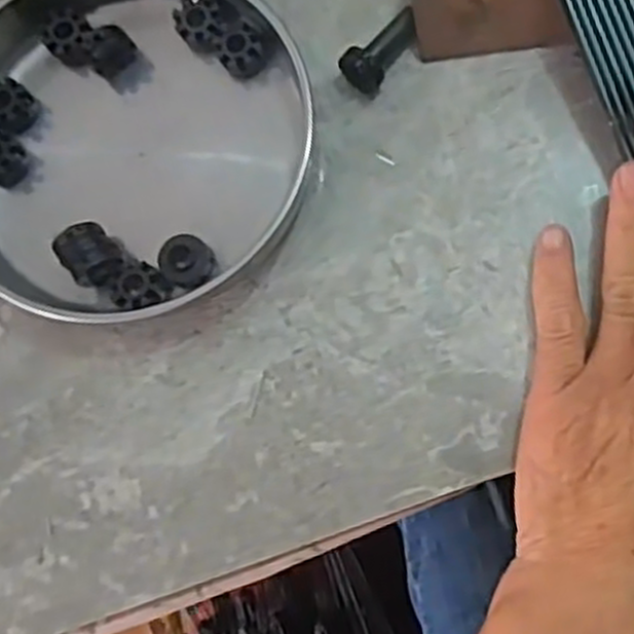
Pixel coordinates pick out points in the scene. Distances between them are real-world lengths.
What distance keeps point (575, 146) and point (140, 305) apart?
0.18 m

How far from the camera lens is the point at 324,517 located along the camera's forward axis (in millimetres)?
305

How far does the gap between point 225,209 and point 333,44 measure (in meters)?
0.08

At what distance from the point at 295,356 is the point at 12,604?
0.13m

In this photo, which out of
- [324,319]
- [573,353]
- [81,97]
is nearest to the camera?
[573,353]

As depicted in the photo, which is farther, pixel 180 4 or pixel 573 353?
pixel 180 4

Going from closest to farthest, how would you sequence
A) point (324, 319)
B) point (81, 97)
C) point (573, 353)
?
point (573, 353) → point (324, 319) → point (81, 97)

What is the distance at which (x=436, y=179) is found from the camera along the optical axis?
31.6 centimetres

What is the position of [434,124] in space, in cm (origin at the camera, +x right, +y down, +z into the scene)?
(4.8, -7.7, 31.9)

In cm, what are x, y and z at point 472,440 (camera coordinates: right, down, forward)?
(5.8, 4.5, 29.9)

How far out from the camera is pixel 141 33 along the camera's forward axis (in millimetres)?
348

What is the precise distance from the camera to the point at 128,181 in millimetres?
336

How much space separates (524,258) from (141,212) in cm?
14.9

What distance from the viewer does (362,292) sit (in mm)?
314

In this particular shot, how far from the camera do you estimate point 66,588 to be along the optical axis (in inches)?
12.65

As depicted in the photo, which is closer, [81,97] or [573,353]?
[573,353]

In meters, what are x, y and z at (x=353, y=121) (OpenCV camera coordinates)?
(0.016, -0.079, 0.326)

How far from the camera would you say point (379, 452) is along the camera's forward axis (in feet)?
1.00

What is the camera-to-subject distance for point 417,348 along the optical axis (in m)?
0.31

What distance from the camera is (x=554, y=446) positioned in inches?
10.75

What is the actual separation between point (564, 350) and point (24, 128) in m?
0.23

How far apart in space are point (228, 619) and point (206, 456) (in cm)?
71.2
